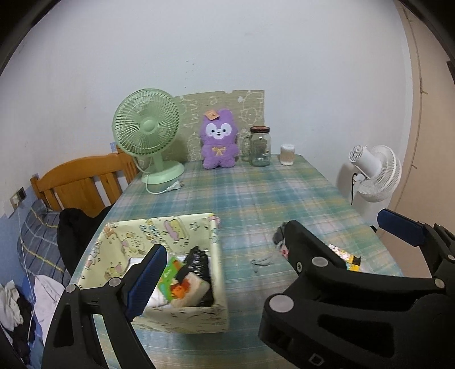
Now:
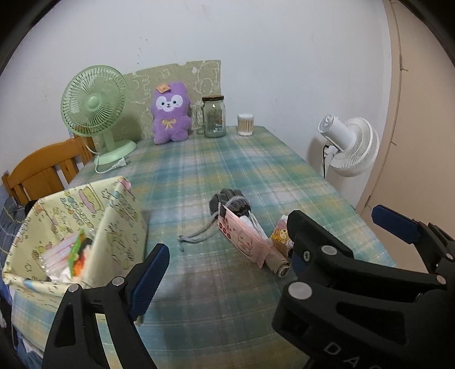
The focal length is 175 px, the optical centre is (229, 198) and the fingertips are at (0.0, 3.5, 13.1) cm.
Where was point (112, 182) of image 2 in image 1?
[203, 217]
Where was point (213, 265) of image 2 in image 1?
[281, 282]
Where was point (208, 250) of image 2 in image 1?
[276, 271]
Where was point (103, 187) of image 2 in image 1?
[193, 221]
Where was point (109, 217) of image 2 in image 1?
[219, 251]
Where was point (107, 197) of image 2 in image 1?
[195, 229]
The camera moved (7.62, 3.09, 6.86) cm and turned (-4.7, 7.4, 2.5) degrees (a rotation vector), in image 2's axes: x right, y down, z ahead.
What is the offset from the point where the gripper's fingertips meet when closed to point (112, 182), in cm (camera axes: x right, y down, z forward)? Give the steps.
In image 1: (203, 217)
Lens distortion: too large to triangulate
Depth ~ 18.5 cm
Right of the camera ~ -14.7 cm
Down from the camera ~ -2.1 cm
From the fingertips = (right, down, depth) - fingertips = (-14.7, -2.1, 18.5) - (0.0, 3.5, 13.1) = (-14.7, -5.6, 5.4) cm
Would closing now pinch that exact spot? no
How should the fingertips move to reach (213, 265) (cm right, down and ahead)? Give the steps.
In image 1: (281, 282)
Lens distortion: too large to triangulate
Depth ~ 20.5 cm
Right of the camera ~ -1.9 cm
Down from the camera ~ 8.3 cm
From the fingertips = (right, down, depth) - fingertips = (-1.9, 8.3, 20.5) - (0.0, 3.5, 13.1) = (-1.9, 4.8, 7.4) cm
Would closing now pinch that exact spot? no
